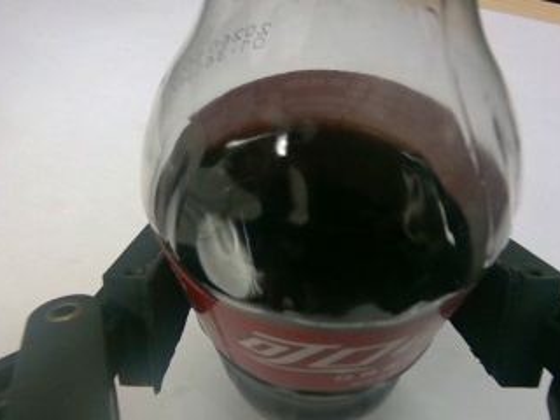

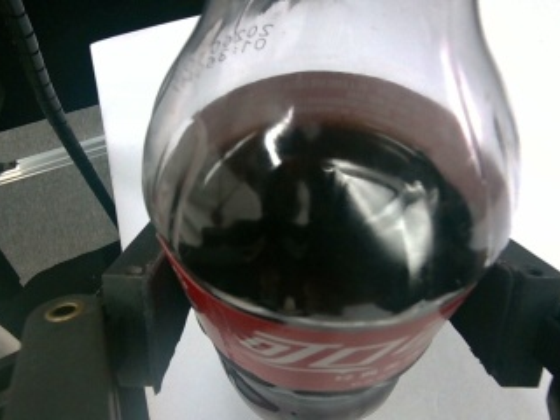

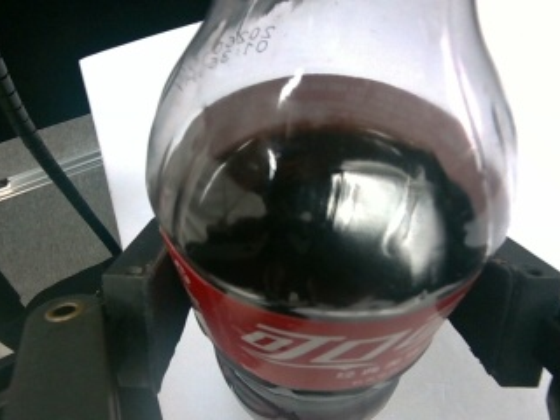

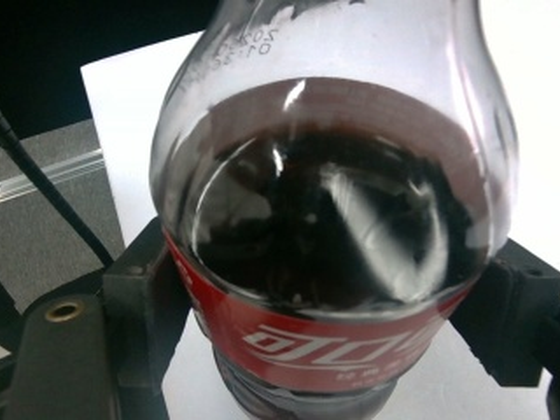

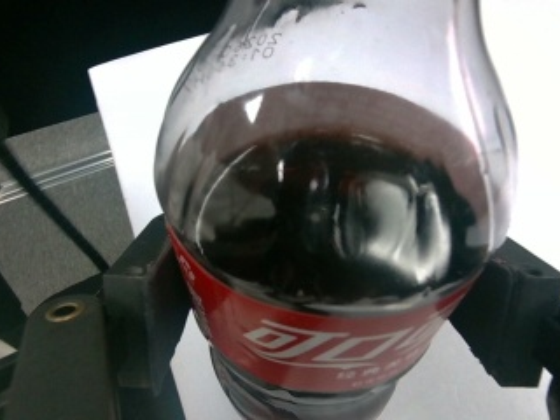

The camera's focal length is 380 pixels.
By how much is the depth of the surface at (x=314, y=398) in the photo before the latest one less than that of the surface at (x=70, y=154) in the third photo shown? 55.3 inches
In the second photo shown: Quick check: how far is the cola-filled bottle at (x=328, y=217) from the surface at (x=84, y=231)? roughly 52.5 inches
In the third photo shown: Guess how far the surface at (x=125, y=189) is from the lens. roughly 10.6 inches
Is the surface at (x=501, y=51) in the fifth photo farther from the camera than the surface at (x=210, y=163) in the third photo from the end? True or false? true
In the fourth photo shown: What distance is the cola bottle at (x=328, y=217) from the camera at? roughly 2.3 inches
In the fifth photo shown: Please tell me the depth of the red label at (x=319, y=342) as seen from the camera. roughly 2.4 inches
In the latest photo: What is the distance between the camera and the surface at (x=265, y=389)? roughly 3.0 inches
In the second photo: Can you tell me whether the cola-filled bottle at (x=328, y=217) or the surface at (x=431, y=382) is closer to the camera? the cola-filled bottle at (x=328, y=217)
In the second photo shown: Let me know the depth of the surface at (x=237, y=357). roughly 2.9 inches
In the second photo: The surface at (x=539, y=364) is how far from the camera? roughly 2.9 inches
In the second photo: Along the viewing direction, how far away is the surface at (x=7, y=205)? roughly 52.0 inches
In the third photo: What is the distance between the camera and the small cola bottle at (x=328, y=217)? roughly 2.3 inches
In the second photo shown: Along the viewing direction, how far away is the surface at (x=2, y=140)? roughly 60.7 inches
